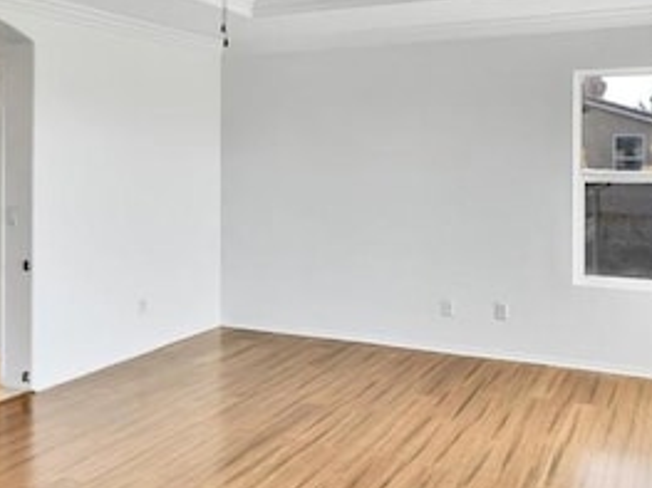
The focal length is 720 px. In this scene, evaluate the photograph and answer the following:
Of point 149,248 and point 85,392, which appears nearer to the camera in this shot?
point 85,392

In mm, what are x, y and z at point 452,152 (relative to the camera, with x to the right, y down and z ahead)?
(945, -695, 5247)

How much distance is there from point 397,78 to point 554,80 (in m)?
1.17

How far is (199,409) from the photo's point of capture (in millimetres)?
4319

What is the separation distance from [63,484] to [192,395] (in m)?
1.25

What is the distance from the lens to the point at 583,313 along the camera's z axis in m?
4.93

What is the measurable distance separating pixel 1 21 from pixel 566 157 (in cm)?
370

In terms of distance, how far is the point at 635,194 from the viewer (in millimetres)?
4780

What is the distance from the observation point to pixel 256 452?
374cm

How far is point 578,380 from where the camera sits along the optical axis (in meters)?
4.75

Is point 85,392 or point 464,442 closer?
point 464,442

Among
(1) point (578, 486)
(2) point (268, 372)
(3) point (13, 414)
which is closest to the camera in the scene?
(1) point (578, 486)

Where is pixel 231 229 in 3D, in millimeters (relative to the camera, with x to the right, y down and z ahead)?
(-792, -152, 6174)

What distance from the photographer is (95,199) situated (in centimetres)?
495

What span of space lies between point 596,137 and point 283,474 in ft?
10.0

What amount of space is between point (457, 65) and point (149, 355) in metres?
3.11

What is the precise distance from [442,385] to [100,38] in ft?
10.7

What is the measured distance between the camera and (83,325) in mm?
4928

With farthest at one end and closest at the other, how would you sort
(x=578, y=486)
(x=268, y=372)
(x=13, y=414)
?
1. (x=268, y=372)
2. (x=13, y=414)
3. (x=578, y=486)

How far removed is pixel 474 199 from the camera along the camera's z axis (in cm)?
521

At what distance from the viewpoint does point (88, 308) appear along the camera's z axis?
195 inches

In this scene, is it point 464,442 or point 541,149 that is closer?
point 464,442

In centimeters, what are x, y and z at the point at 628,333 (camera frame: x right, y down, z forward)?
(202, 57, 480)
